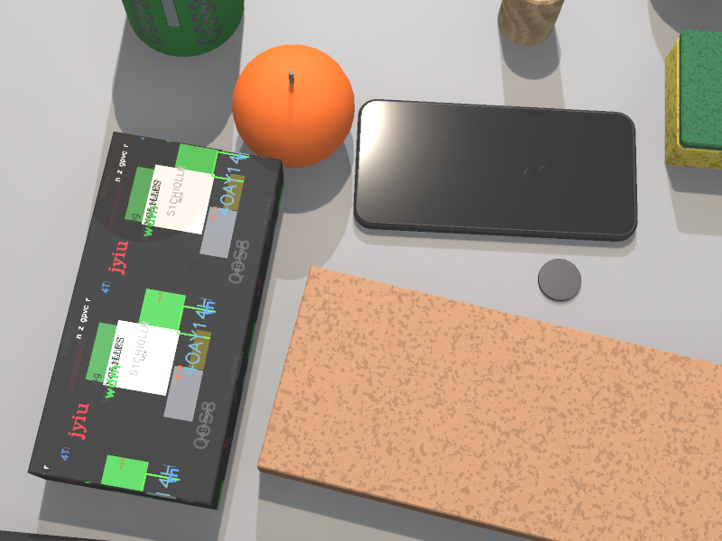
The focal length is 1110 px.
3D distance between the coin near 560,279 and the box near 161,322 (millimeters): 207
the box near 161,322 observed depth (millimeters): 535
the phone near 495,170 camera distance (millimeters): 590
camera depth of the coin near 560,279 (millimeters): 581
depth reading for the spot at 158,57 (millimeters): 613
